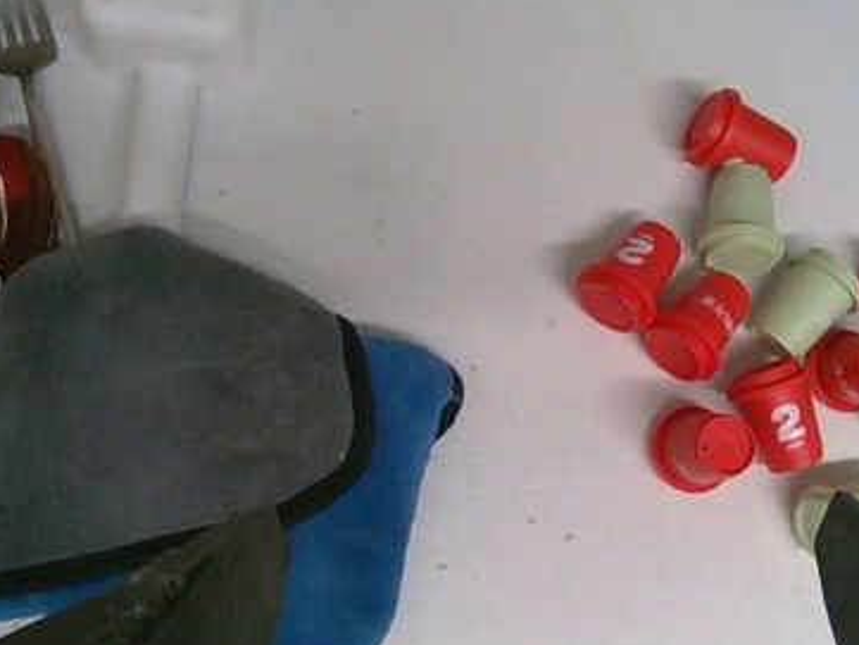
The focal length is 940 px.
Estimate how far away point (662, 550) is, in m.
0.396
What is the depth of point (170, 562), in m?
0.116
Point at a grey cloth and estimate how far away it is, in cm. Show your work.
Location: (143, 393)
Endpoints: (18, 275), (128, 547)
Apparent size = sqrt((128 - 18)^2 + (547 - 275)^2) = 293 px
Actual size ≈ 10.9 cm
Depth = focal length * actual size / apparent size = 940 * 10.9 / 293 = 35.0 cm
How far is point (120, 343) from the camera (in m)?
0.339
